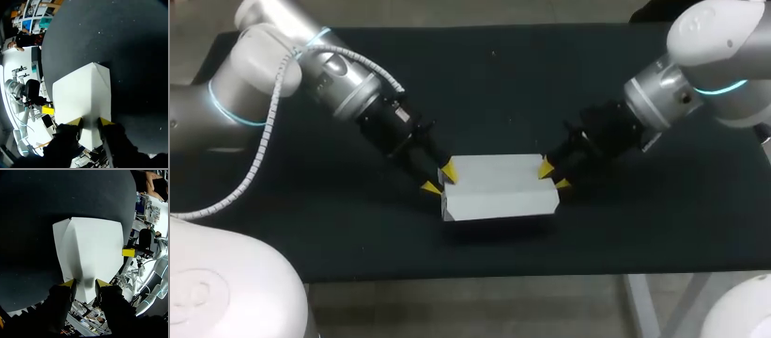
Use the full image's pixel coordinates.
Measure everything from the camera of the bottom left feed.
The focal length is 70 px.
1. what is distance of pixel (x=71, y=277) to the camera
I need it in centimetres. A rough figure will do. Number only.
11
2. distance from camera to the box at (x=89, y=251), in centimetres? A rough figure will do. Number only.
10
3. How far is pixel (x=114, y=199) from me, looking through this camera, in centimetres? A rough figure will do. Number only.
19
